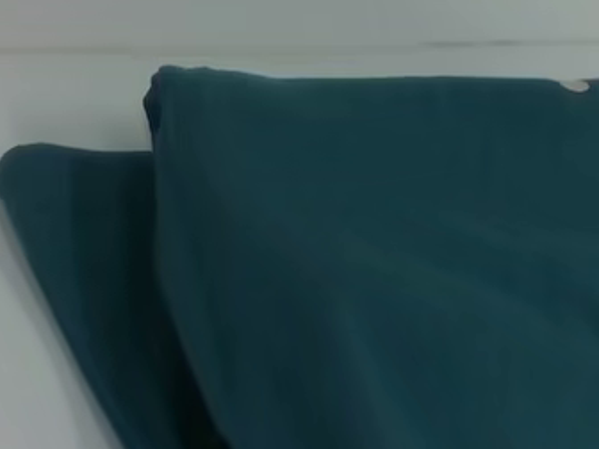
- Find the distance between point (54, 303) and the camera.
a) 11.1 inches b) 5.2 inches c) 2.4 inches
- a
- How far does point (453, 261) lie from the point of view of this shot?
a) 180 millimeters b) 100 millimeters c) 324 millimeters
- c
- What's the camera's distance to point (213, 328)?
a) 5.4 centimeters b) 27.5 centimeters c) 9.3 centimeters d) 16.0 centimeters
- b
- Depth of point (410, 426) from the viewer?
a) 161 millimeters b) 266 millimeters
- b
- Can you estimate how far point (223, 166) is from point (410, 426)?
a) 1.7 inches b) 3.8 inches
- b
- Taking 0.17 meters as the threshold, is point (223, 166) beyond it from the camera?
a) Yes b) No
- a
